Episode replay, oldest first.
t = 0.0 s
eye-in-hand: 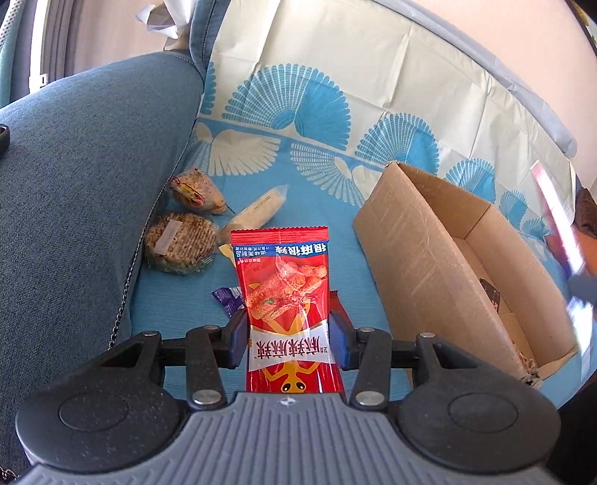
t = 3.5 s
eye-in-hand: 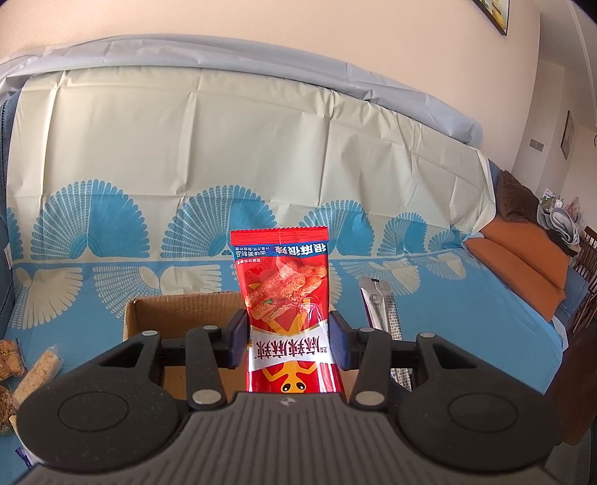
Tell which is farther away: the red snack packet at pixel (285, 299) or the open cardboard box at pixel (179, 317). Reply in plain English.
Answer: The open cardboard box lies farther out.
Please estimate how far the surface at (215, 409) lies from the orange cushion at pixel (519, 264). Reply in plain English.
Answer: I get 129.6 cm.
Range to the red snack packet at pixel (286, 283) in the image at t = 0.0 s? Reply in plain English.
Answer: Roughly 15.7 cm.
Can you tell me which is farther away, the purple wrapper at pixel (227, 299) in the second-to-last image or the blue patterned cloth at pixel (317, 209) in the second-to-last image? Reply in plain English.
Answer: It's the blue patterned cloth.
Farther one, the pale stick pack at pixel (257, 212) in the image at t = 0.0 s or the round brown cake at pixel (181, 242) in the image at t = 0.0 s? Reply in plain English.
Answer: The pale stick pack is further.
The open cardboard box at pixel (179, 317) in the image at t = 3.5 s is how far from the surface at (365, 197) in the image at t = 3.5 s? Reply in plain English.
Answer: That's roughly 58.1 cm.
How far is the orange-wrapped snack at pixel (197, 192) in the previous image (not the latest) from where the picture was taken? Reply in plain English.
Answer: I'd say 30.5 cm.
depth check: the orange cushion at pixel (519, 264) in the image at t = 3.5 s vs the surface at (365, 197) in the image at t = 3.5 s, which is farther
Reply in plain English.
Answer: The orange cushion at pixel (519, 264) in the image at t = 3.5 s is the farther one.
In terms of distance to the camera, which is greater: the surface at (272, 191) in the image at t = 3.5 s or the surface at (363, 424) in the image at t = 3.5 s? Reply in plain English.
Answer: Looks like the surface at (272, 191) in the image at t = 3.5 s.
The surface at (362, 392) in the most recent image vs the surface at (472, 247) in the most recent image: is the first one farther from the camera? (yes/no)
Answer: no
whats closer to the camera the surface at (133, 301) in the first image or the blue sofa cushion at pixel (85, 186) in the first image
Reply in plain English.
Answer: The blue sofa cushion at pixel (85, 186) in the first image, by the look of it.
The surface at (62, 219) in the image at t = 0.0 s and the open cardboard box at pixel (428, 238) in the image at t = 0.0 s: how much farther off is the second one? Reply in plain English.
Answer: Roughly 17.1 cm.
